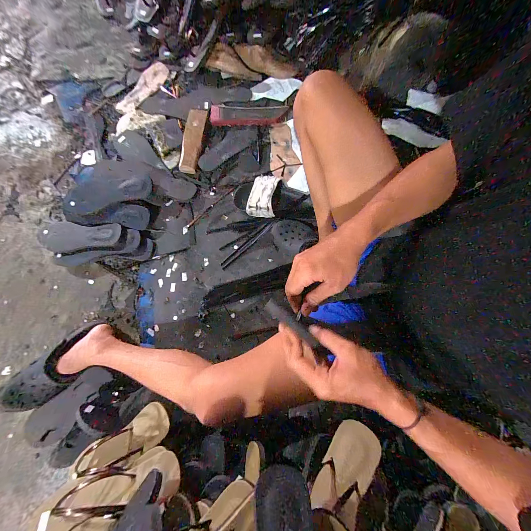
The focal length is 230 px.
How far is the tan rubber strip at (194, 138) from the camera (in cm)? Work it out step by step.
Edge pixels: (198, 109), (186, 174)
Actual span ≈ 20.5 cm
Span in pixels = √((198 - 186)² + (174 - 109)²) = 66 px
Depth = focal length · actual span / span in pixels = 230 · 20.5 / 66 = 71.4 cm
